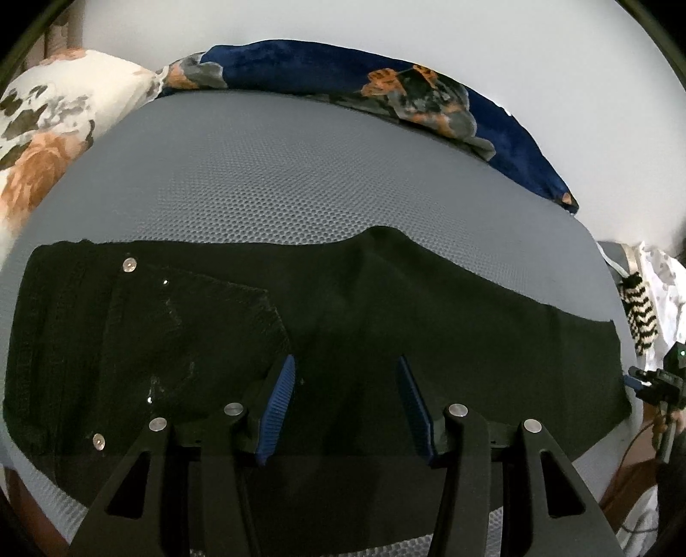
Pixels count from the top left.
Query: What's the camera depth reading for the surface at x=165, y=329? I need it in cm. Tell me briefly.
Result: It's 13.0 cm away.
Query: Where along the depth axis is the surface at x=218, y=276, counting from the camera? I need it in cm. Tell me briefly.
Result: Roughly 16.2 cm.
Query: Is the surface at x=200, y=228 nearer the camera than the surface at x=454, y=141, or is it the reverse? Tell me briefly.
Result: Closer: the surface at x=200, y=228
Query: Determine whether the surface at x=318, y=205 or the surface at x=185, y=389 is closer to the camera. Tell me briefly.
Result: It's the surface at x=185, y=389.
